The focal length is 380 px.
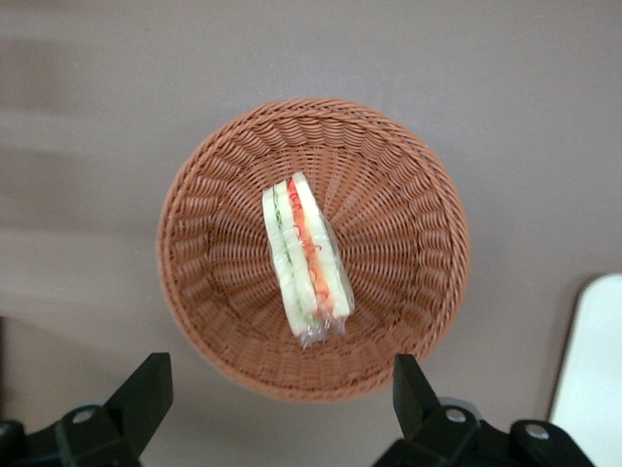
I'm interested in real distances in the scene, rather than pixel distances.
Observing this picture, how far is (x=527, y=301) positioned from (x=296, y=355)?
0.849ft

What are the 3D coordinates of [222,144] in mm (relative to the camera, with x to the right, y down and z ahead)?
(-82, -84, 335)

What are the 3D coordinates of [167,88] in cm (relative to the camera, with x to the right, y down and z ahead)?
(-14.9, -15.4, 38.3)

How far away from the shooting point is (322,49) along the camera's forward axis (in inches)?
14.64

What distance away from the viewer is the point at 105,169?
1.314 feet

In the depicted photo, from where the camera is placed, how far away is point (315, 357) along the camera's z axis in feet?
1.34

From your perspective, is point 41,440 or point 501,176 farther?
point 501,176

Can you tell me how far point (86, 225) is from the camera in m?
0.41

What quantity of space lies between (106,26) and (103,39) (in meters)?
0.01

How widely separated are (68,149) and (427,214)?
1.244 ft

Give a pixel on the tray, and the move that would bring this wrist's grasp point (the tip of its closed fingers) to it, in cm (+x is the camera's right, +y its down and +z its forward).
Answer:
(592, 371), offset (32.4, 9.6, 25.7)

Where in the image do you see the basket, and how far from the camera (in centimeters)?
(209, 243), 40.0 centimeters

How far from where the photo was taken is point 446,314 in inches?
14.02

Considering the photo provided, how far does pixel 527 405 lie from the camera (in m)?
0.43

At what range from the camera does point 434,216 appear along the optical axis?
0.36 metres

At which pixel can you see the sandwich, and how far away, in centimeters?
[305, 264], 30.5 centimeters

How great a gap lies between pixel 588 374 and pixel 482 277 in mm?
167

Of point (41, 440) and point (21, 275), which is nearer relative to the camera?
point (41, 440)

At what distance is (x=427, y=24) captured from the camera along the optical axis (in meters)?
0.36

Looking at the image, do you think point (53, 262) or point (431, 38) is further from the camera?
point (53, 262)
